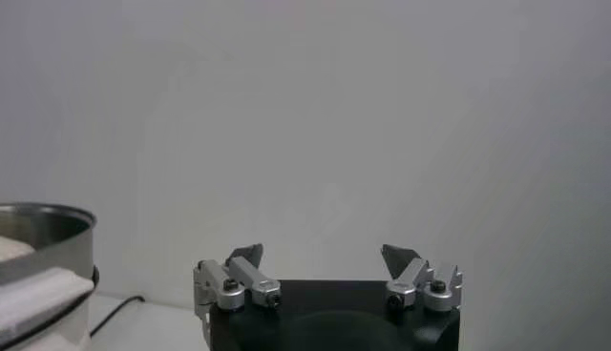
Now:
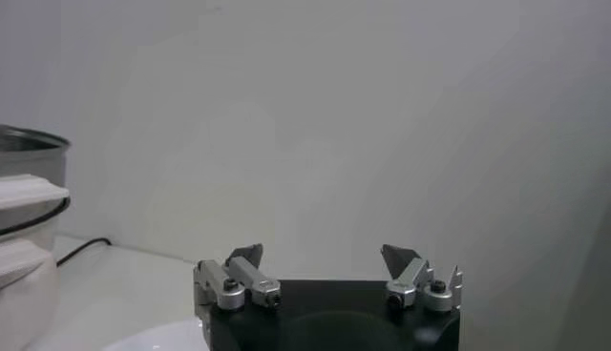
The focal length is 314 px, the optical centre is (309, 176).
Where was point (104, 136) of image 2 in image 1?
[130, 194]
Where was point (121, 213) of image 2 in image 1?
[152, 268]
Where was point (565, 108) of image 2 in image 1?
out of view
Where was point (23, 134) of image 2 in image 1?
[53, 210]
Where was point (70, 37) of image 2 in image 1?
[93, 103]
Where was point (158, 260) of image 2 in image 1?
[192, 316]
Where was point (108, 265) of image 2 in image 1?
[142, 326]
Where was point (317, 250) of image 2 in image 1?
hidden
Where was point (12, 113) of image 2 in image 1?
[46, 180]
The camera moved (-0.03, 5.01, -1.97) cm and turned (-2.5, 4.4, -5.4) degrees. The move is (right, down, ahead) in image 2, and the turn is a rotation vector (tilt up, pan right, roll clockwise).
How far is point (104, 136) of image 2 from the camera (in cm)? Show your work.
In image 1: (130, 194)
Lens distortion: small
Corrected for the turn = (130, 194) rotated by (2.5, -4.4, 5.4) degrees = (96, 162)
Shift in y = 162 - 136 = 26 px
Pixels from centre = 162 - 176 = -14 px
Depth = (focal length × move down - pixels from centre × move ahead) / shift = (314 × 5.01 - (-14) × (-1.97)) / 26 = (1573.14 - 27.58) / 26 = 1545.56 / 26 = 59.4 cm
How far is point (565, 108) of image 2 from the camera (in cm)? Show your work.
In image 1: out of view, so can't triangulate
Depth by eye ≈ 48.7 cm
